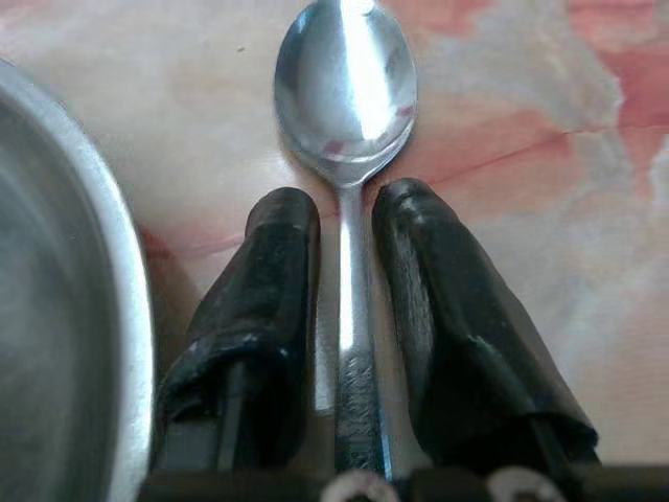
Operator: the depth at the spoon at x=345, y=94? I need it in millimetres.
Robot: 119 mm
Operator: Camera-to-point x=604, y=95 range? I need it in millimetres.
Robot: 132 mm
Operator: Tell me the distance from the viewpoint to point x=161, y=220. I need it in millimetres.
Robot: 108 mm
Operator: How far is point x=133, y=119 from where the picture was taken? I need it in millimetres.
Robot: 124 mm
Operator: In this photo, does point x=479, y=195 lie less than 170 mm from the point the shot was taken from? Reply YES or NO.
Robot: YES
Operator: Need to know the nearer one: point x=545, y=181 or point x=559, y=68.
Robot: point x=545, y=181
Operator: what is distance between point x=603, y=215 and the spoon at x=345, y=94
I need it in millimetres.
Robot: 76 mm
Operator: What depth does the camera see point x=603, y=215 at? I need it in millimetres.
Robot: 109 mm
